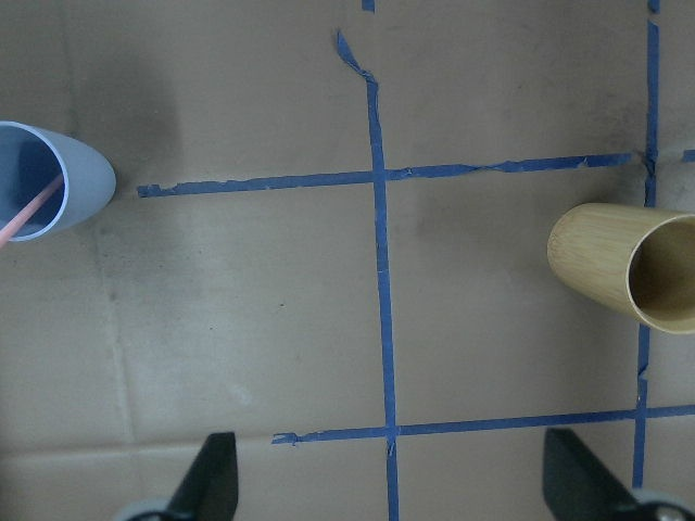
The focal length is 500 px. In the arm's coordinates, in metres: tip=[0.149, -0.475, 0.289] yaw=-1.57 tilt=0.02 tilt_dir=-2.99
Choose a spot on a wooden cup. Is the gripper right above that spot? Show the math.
Wooden cup: pixel (623, 255)
Going straight down, the gripper lands at: (363, 290)
Gap right in the image ≈ 0.170 m
Gap up in the image ≈ 0.039 m
Image right, in the arm's axes = (cos(yaw), sin(yaw)) = (cos(-1.57), sin(-1.57)) = (0.001, -1.000)
Image up, in the arm's axes = (-sin(yaw), cos(yaw)) = (1.000, 0.001)
Move = gap right * image right + gap up * image up = 0.170 * (0.001, -1.000) + 0.039 * (1.000, 0.001) = (0.039, -0.170) m
New position = tip + move = (0.149, -0.475) + (0.039, -0.170) = (0.188, -0.645) m
Length of the move = sqrt(0.039^2 + (-0.170)^2) = 0.174 m
Lined up (within 0.02 m)? 0.174 >= 0.02, so no
